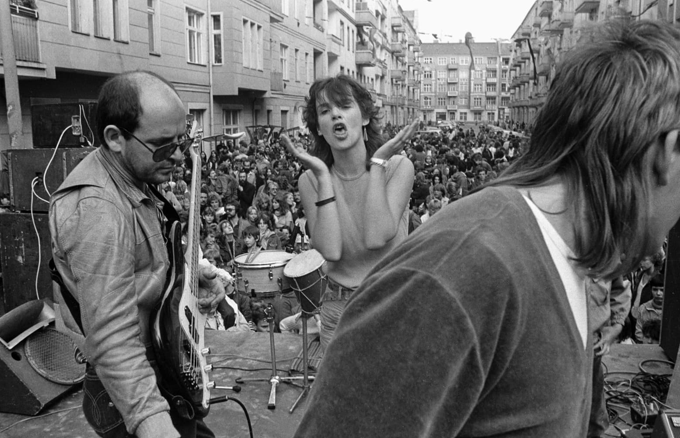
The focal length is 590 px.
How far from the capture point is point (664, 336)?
477 centimetres

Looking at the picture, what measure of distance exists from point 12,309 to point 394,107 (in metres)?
68.2

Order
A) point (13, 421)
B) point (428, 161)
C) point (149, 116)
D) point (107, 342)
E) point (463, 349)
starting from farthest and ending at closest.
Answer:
1. point (428, 161)
2. point (13, 421)
3. point (149, 116)
4. point (107, 342)
5. point (463, 349)

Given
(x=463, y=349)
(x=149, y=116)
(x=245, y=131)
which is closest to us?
(x=463, y=349)

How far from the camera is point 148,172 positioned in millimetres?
2060

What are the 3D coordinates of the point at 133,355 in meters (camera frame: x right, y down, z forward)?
(-0.60, 0.40, 1.72)

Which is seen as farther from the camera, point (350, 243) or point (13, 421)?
point (13, 421)

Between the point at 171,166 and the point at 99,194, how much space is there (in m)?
0.35

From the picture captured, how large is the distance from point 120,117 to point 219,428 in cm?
240

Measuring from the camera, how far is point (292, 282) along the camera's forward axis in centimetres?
410

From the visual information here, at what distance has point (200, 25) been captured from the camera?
21581mm

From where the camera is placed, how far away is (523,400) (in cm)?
82

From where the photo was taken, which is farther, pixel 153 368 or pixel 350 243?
pixel 350 243

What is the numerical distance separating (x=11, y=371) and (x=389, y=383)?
12.6 feet

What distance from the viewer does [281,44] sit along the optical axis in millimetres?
29131

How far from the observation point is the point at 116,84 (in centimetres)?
203

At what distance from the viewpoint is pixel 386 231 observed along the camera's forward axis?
2.88m

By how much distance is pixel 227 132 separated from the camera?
23.4 meters

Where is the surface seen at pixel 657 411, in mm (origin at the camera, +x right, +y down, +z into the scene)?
(1995, 1212, 3686)

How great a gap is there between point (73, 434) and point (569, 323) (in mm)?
3632

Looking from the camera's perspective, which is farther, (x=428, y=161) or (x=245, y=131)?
(x=245, y=131)

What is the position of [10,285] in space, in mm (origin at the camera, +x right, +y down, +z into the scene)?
(-2756, 561, 4974)

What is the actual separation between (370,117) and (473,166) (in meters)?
13.7
